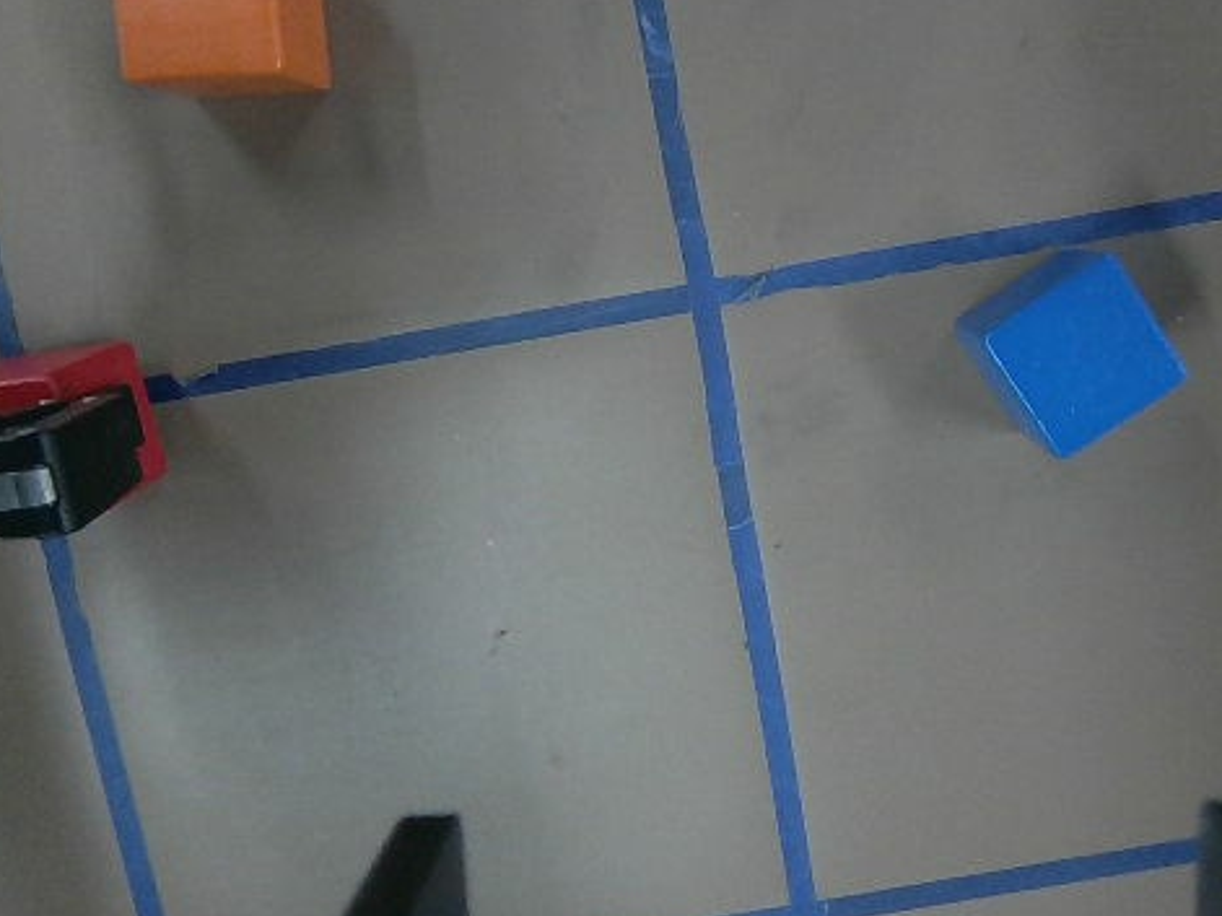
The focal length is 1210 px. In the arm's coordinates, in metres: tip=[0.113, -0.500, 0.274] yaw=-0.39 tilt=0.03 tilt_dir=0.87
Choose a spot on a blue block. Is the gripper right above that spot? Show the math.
Blue block: at (1072, 349)
Going straight down, the gripper lands at: (762, 498)
Gap right in the image ≈ 0.098 m
Gap up in the image ≈ 0.054 m
Image right, in the arm's axes = (cos(yaw), sin(yaw)) = (cos(-0.39), sin(-0.39)) = (0.925, -0.380)
Image up, in the arm's axes = (-sin(yaw), cos(yaw)) = (0.380, 0.925)
Move = gap right · image right + gap up · image up = 0.098 · (0.925, -0.380) + 0.054 · (0.380, 0.925) = (0.111, 0.013) m
New position = tip + move = (0.113, -0.500) + (0.111, 0.013) = (0.224, -0.487) m
Distance to move = √(0.111² + 0.013²) = 0.112 m
Lined up (within 0.02 m)? 0.112 ≥ 0.02, so no
